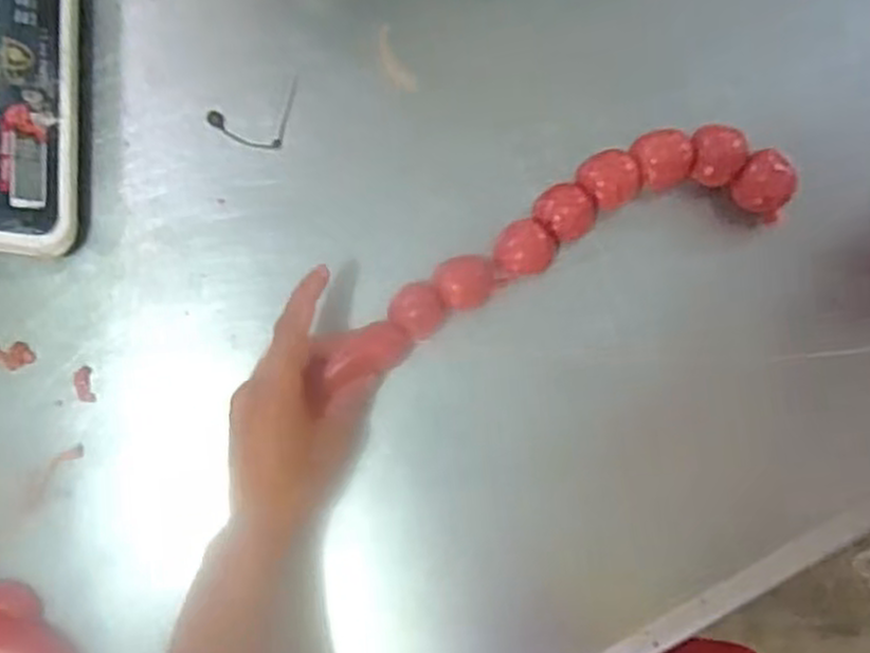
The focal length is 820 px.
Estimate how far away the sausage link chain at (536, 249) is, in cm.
52.2
